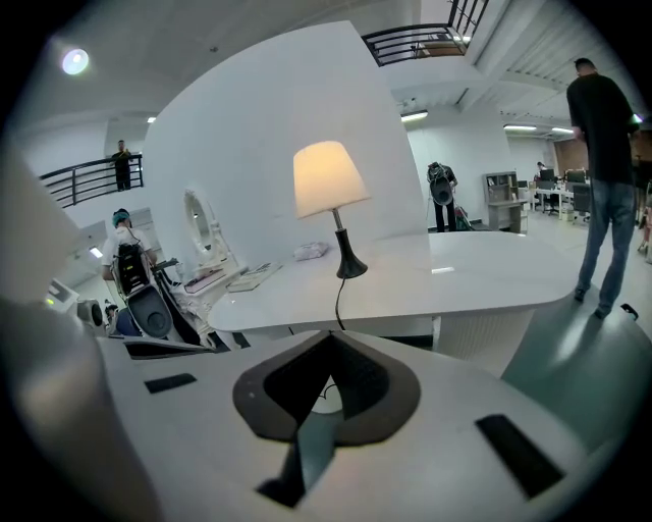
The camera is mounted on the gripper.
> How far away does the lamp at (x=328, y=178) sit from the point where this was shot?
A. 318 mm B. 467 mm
A
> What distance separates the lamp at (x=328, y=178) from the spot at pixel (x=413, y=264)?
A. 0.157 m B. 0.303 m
B
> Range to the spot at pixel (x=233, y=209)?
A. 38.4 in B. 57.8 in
A
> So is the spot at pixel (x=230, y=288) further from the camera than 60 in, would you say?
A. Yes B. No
B
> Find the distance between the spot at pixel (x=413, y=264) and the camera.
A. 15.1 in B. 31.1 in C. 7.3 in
A
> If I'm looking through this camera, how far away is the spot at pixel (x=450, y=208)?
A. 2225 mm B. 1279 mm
A
